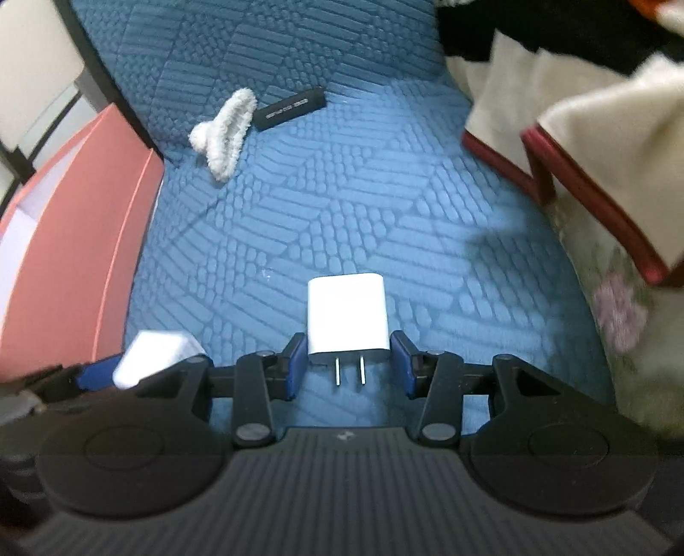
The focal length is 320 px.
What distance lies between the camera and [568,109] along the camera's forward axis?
100 millimetres

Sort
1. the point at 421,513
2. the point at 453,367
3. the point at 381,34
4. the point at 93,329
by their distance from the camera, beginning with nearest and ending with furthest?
the point at 421,513 → the point at 453,367 → the point at 93,329 → the point at 381,34

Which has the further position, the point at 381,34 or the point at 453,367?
the point at 381,34

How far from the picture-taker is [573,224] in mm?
154

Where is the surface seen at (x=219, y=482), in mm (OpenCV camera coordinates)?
(-22, 37, 42)

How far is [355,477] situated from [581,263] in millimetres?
181

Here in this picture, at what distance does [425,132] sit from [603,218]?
200 millimetres

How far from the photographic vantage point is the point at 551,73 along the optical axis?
0.13 m

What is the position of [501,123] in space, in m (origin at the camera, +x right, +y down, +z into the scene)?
(0.112, -0.105, 0.191)

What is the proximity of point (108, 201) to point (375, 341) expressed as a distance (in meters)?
0.29

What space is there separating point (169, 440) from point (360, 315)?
0.10 m

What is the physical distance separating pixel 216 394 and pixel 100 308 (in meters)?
0.22

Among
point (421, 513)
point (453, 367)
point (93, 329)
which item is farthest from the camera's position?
point (93, 329)

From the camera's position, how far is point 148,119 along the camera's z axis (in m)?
0.29

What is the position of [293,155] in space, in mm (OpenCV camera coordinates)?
(-55, -113, 298)

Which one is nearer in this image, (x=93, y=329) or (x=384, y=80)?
(x=93, y=329)

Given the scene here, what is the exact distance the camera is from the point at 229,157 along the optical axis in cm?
28.6

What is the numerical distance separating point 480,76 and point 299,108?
0.630 ft

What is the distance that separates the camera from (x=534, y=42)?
133 mm

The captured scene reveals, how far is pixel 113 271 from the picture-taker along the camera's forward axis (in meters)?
0.24

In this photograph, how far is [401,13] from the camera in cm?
23.9

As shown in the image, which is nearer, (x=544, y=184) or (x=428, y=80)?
(x=544, y=184)

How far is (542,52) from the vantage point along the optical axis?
12.8cm
